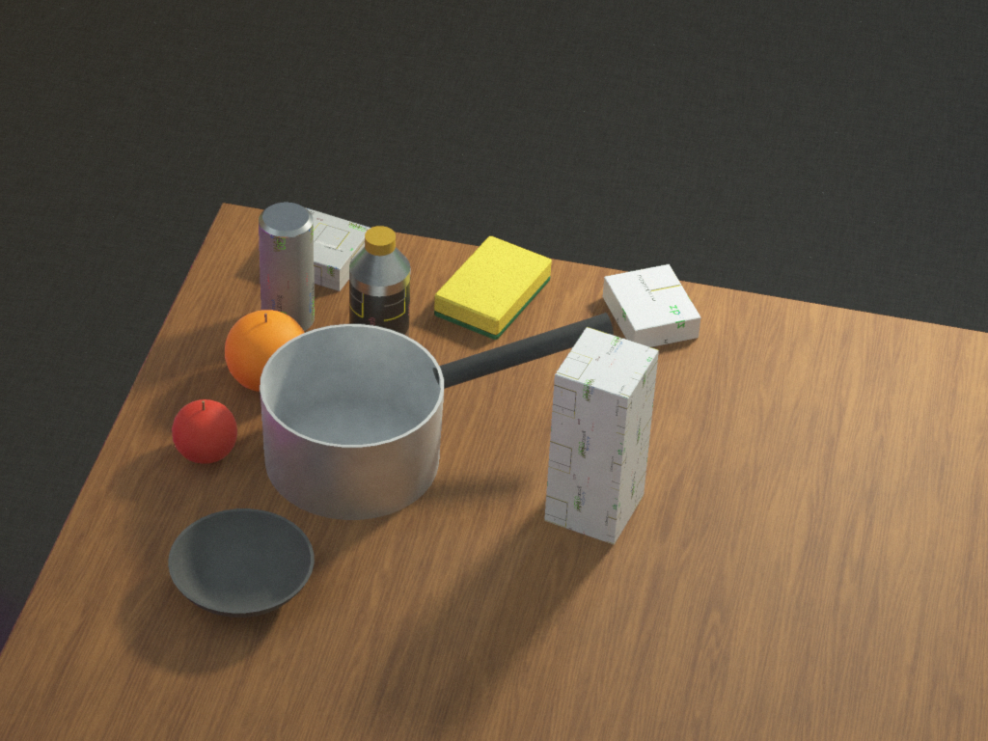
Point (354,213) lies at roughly three hundred eighty-four centimetres from the camera.
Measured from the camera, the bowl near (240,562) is two hundred thirty-eight centimetres away.
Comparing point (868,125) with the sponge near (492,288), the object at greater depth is point (868,125).
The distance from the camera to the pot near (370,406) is two hundred fifty-four centimetres.
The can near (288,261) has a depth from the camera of two hundred fifty-five centimetres.
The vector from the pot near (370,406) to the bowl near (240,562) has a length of twenty-four centimetres.
